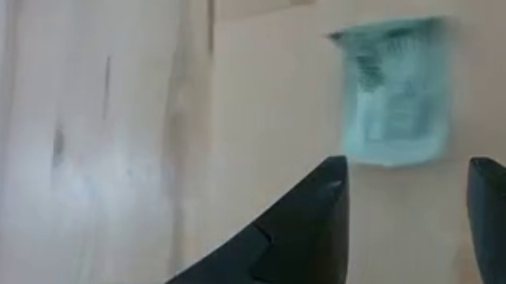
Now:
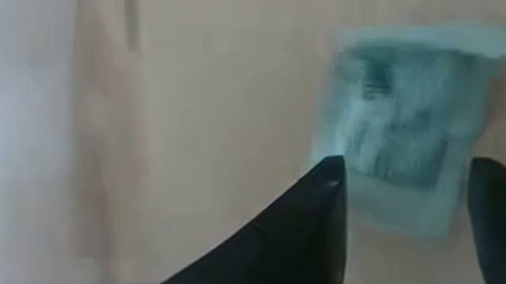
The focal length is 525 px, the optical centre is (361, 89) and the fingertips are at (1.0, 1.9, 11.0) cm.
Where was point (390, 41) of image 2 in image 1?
[374, 24]
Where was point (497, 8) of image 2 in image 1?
[442, 13]
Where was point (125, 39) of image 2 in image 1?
[206, 48]
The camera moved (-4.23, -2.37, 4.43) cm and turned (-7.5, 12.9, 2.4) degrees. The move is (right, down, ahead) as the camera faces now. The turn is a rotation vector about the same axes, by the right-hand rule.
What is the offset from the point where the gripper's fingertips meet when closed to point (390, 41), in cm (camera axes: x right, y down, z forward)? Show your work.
Match in image 1: (374, 24)
Lens distortion: small
Without the rotation = (374, 24) rotated by (7.5, -12.9, -2.4) degrees = (249, -48)
Disparity in x = 249 - 390 = -141 px
Pixels from centre = 249 - 361 = -112 px
Depth = (focal length * move right - pixels from centre * move ahead) / disparity = (525 * (-4.23) - (-112) * 4.43) / (-141) = (-2220.75 - (-496.16)) / (-141) = -1724.59 / (-141) = 12.2 cm
Right of the camera = (x - centre x) * depth / focal length = (390 - 361) * 12.2 / 525 = 0.7 cm
Down from the camera = (y - centre y) * depth / focal length = (41 - 89) * 12.2 / 525 = -1.1 cm
From the fingertips = (right, down, depth) - fingertips = (0.7, -1.1, 12.2) - (1.0, 1.9, 11.0) = (-0.3, -3.0, 1.2) cm
Between the fingers? no
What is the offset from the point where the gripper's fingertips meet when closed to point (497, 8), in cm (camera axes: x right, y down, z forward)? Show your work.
Match in image 1: (442, 13)
Lens distortion: small
Without the rotation = (442, 13) rotated by (7.5, -12.9, -2.4) degrees = (319, -59)
Disparity in x = 319 - 497 = -178 px
Pixels from centre = 319 - 361 = -42 px
Depth = (focal length * move right - pixels from centre * move ahead) / disparity = (525 * (-4.23) - (-42) * 4.43) / (-178) = (-2220.75 - (-186.06)) / (-178) = -2034.69 / (-178) = 11.4 cm
Right of the camera = (x - centre x) * depth / focal length = (497 - 361) * 11.4 / 525 = 3.0 cm
Down from the camera = (y - centre y) * depth / focal length = (8 - 89) * 11.4 / 525 = -1.8 cm
From the fingertips = (right, down, depth) - fingertips = (3.0, -1.8, 11.4) - (1.0, 1.9, 11.0) = (2.0, -3.7, 0.4) cm
Between the fingers? no
